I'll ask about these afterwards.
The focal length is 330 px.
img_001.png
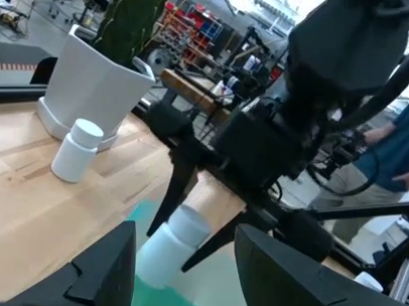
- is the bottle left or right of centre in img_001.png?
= left
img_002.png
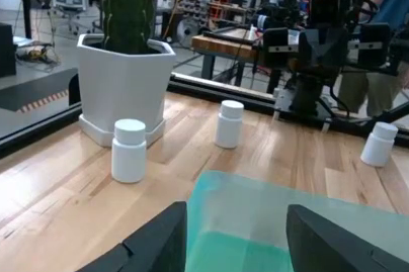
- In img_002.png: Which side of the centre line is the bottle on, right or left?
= left
